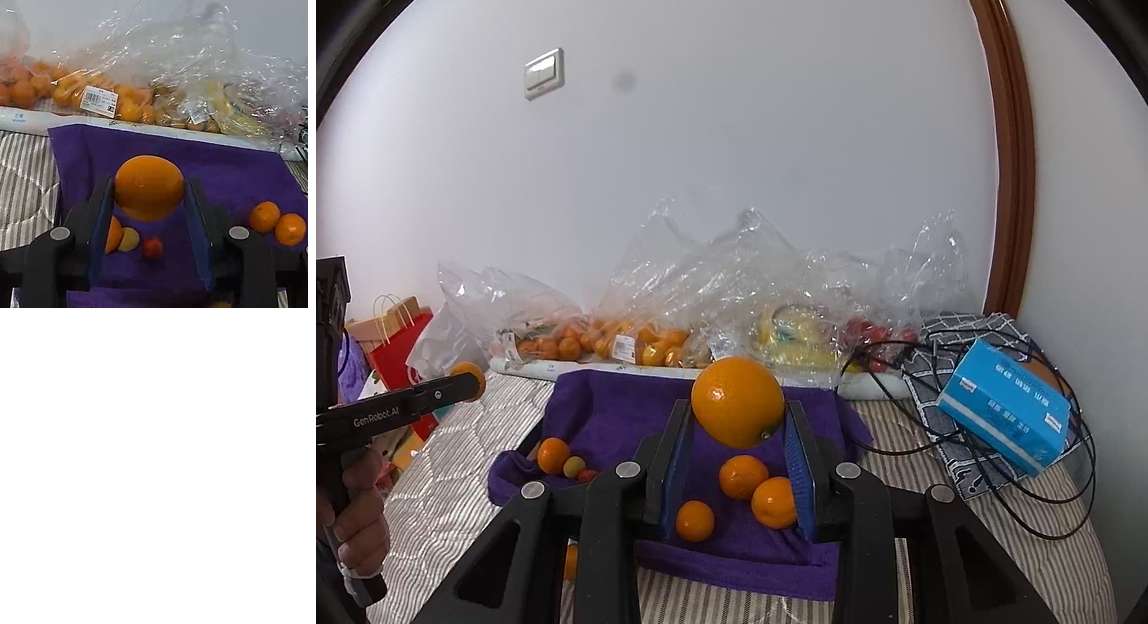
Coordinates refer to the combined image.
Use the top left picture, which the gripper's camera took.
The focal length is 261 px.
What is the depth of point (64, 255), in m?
0.071
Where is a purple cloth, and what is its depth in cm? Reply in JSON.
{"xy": [237, 166], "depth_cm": 37.7}
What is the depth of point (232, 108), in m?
0.419
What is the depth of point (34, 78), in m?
0.389
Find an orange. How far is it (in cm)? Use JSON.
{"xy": [149, 188], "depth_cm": 11.1}
